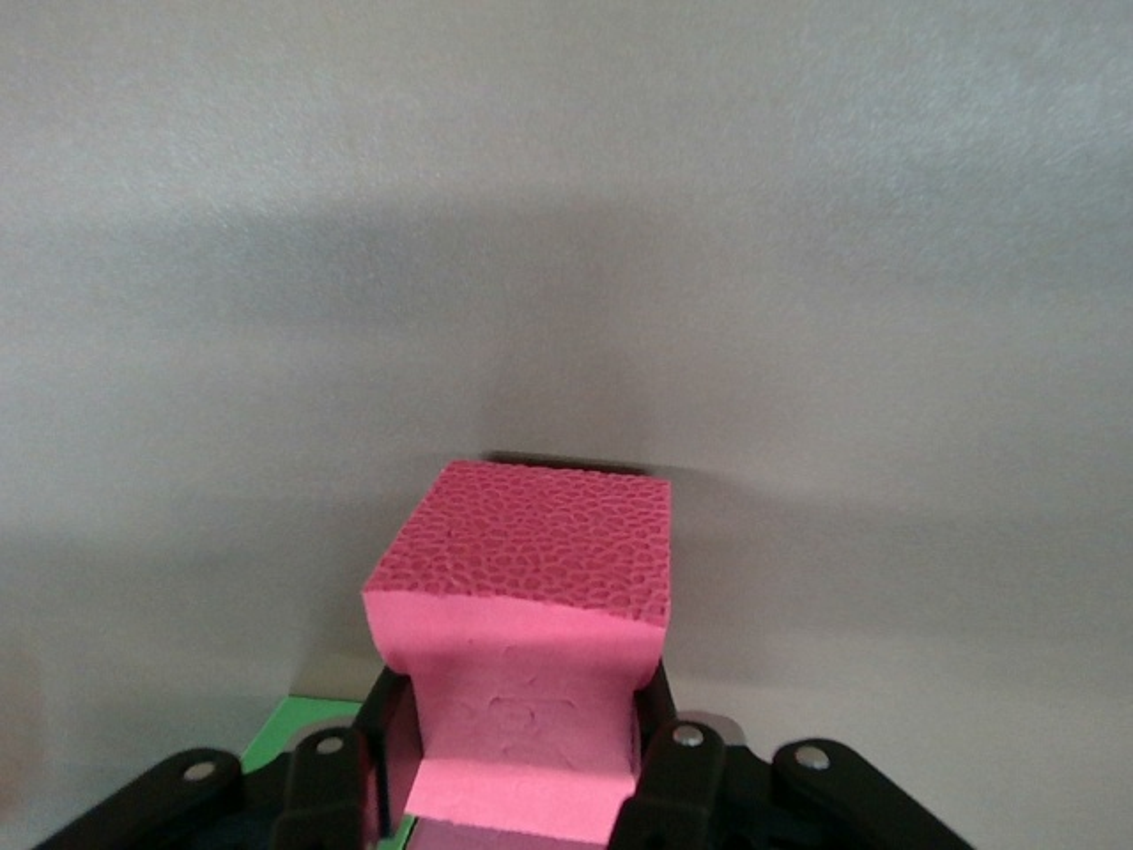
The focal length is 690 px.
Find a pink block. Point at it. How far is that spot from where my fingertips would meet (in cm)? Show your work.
Where the fingertips would meet: pixel (525, 677), depth ≈ 16.4 cm
Pink block: pixel (517, 594), depth ≈ 12.6 cm
Forward = object depth − fingertip depth = 12.6 − 16.4 = -3.8 cm
Right of the fingertips ≈ 0.1 cm
Down from the fingertips ≈ -2.9 cm
Distance = √(forward² + right² + down²) = √((-3.8)² + 0.1² + (-2.9)²) = 4.8 cm
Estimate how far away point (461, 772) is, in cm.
14.4
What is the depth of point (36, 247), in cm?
19.4
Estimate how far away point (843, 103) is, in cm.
15.4
